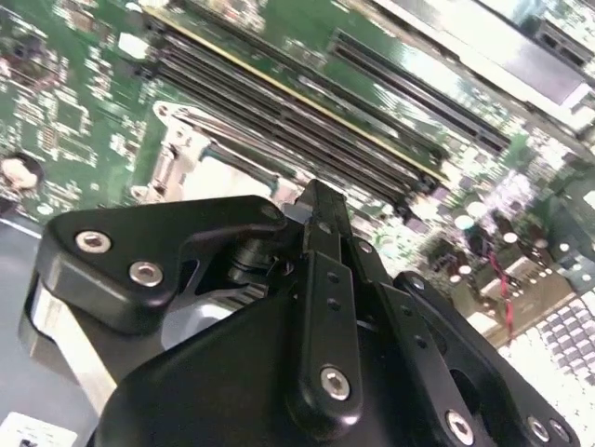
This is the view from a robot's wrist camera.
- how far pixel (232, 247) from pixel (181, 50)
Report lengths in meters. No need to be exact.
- ~0.11 m
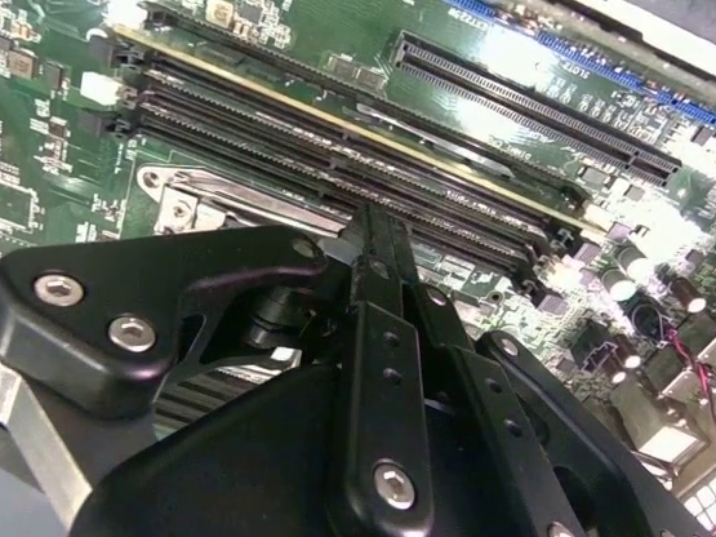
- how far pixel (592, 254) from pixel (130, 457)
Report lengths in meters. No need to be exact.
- ~0.14 m
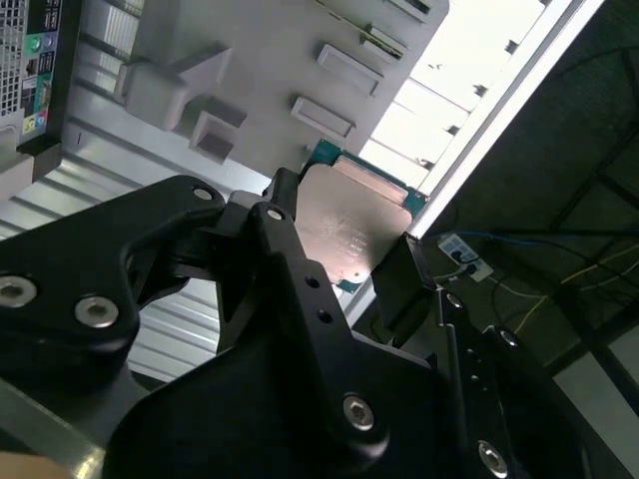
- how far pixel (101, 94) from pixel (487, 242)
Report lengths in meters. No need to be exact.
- ~1.28 m
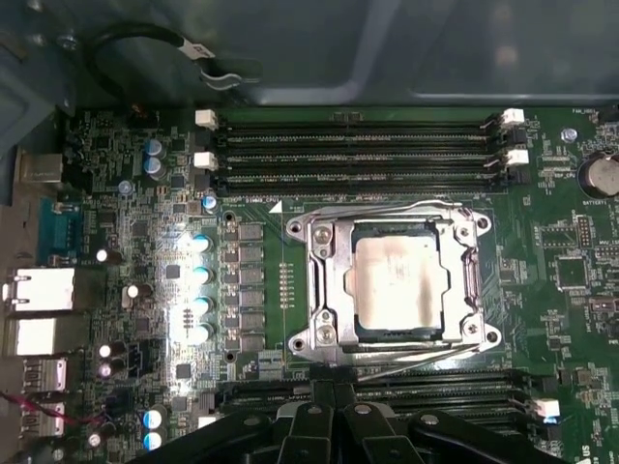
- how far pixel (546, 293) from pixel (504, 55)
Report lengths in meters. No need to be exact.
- ~0.12 m
